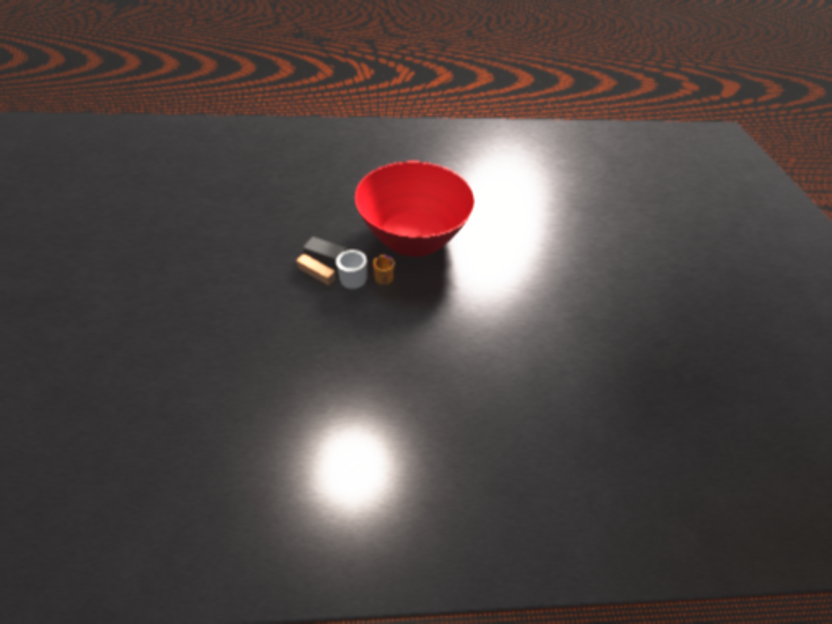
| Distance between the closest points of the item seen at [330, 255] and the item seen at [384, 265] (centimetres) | 5.9 cm |
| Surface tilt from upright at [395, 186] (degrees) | 27 deg |
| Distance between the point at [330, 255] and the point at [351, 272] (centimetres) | 6.6 cm |
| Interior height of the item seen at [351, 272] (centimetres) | 4.0 cm |
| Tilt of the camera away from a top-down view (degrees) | 39 deg |
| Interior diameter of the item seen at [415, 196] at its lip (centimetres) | 19.7 cm |
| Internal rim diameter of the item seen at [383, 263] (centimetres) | 3.0 cm |
